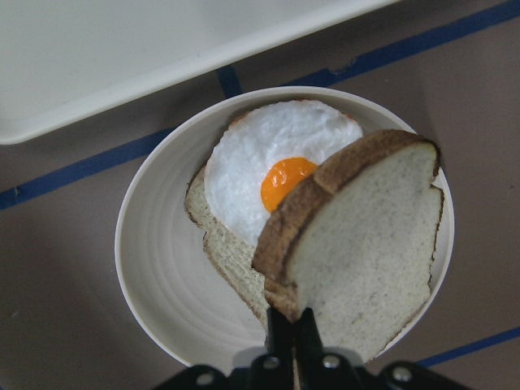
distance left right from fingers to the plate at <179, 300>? 6.5 cm to the left
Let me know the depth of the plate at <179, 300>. 24.5 cm
